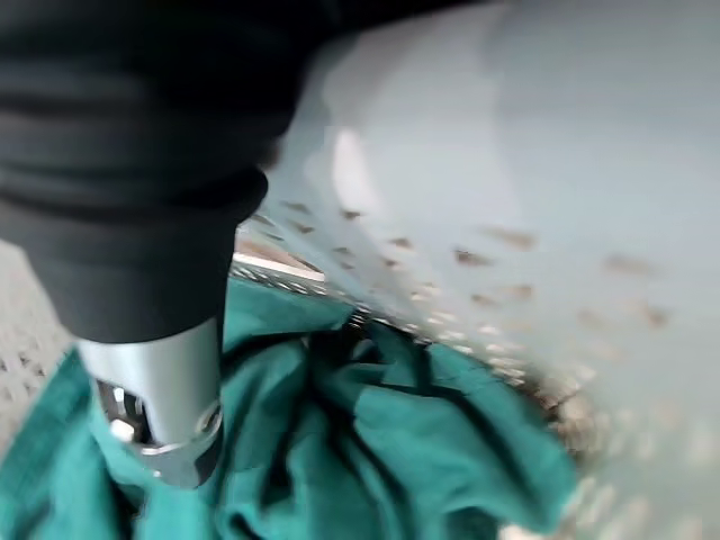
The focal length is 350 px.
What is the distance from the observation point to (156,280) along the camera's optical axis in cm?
7.2

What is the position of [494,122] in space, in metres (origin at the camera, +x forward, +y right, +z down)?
(0.062, 0.027, -0.029)

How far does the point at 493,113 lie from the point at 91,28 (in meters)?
0.06

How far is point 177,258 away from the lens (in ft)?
0.23

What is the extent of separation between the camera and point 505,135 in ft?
0.21

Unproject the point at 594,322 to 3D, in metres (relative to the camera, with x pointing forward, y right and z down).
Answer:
(0.078, 0.056, 0.008)

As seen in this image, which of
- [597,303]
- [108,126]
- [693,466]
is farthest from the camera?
[693,466]

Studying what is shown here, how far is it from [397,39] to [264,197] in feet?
0.13

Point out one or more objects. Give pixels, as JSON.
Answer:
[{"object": "teal laundry", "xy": [371, 451]}]

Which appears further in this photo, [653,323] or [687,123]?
[653,323]

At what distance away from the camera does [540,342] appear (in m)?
0.10

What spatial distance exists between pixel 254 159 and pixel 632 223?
0.07m

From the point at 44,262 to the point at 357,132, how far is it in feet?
0.23

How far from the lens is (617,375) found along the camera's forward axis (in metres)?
0.11

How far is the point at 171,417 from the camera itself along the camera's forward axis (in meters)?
0.10

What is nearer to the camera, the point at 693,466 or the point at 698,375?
the point at 698,375

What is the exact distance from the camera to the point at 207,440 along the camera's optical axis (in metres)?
0.11

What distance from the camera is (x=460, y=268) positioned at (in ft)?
0.26
